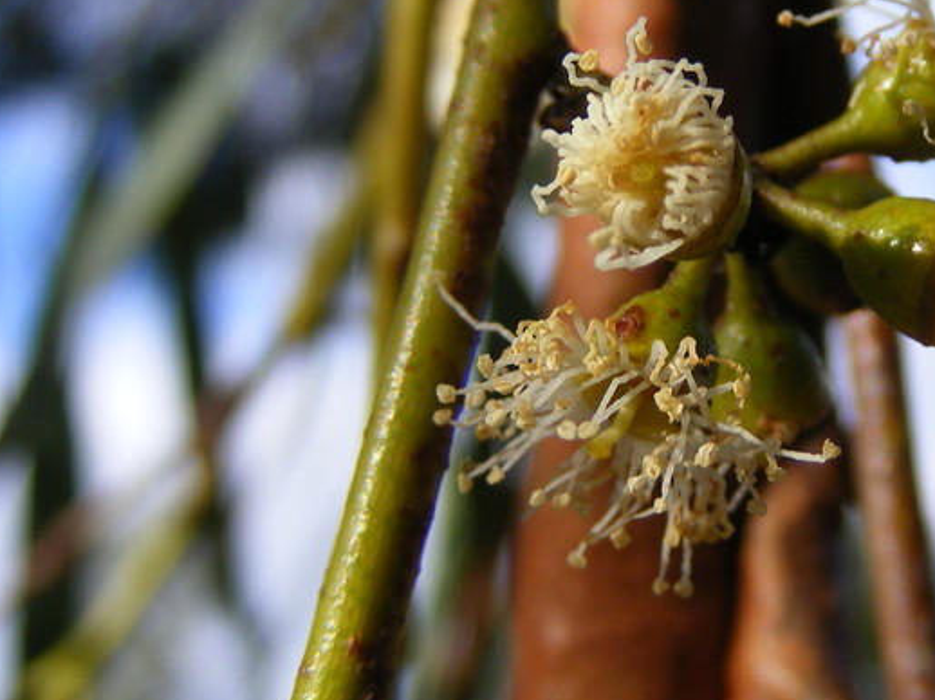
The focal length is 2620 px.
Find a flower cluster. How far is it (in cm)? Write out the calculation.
Location: (618, 430)
Endpoints: (477, 368), (827, 459)
Size in the image = √((827 − 477)² + (459 − 368)²) = 362 px
True size ≈ 1.6 cm
Distance = focal length × true size ÷ size in the image = 2620 × 1.6 ÷ 362 = 11.6 cm
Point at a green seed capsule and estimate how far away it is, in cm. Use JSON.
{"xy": [934, 269], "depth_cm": 10.9}
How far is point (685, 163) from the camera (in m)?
0.12
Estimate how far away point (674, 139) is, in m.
0.12
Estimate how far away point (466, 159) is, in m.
0.10
